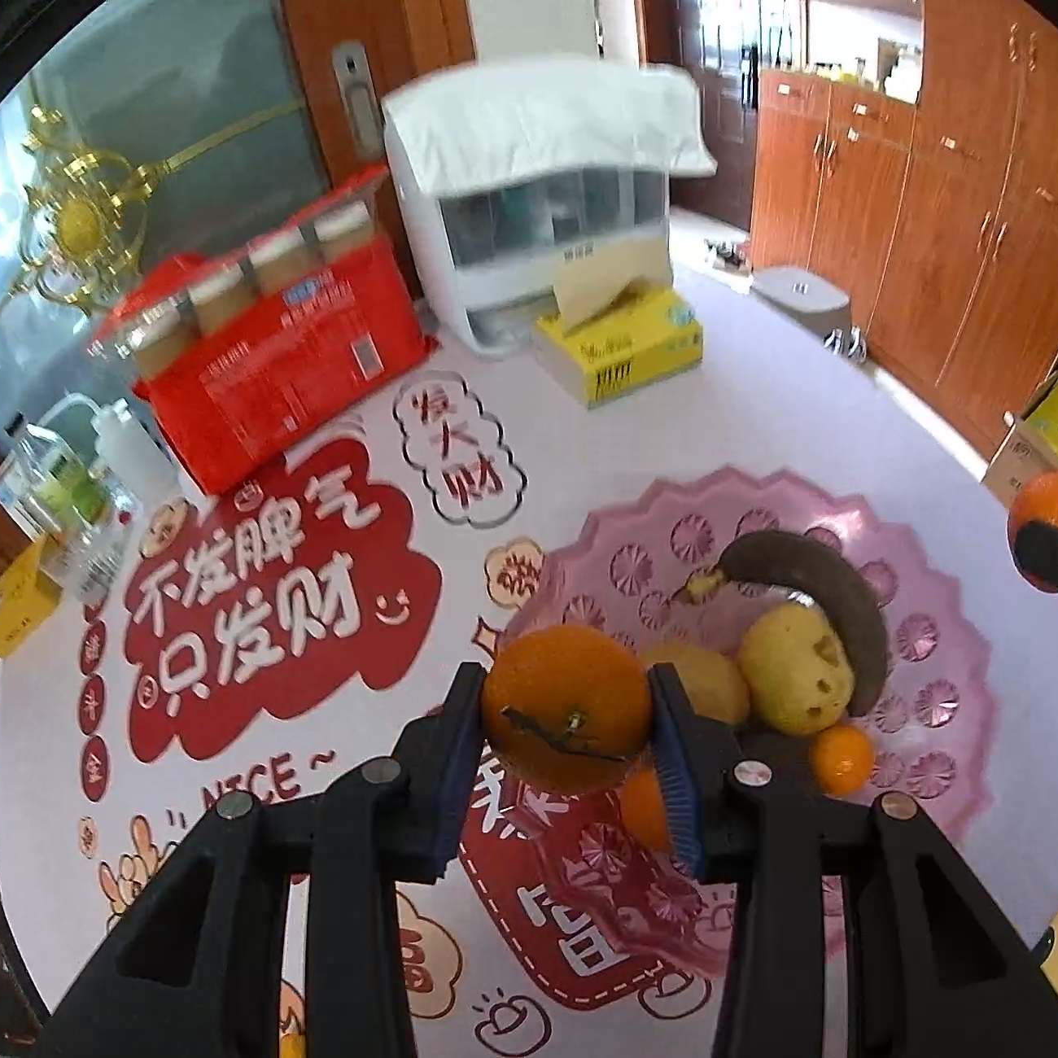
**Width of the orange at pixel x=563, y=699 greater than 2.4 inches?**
no

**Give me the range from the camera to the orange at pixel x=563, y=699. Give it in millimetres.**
About 98 millimetres.

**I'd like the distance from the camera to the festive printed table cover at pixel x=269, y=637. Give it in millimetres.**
334 millimetres or so.

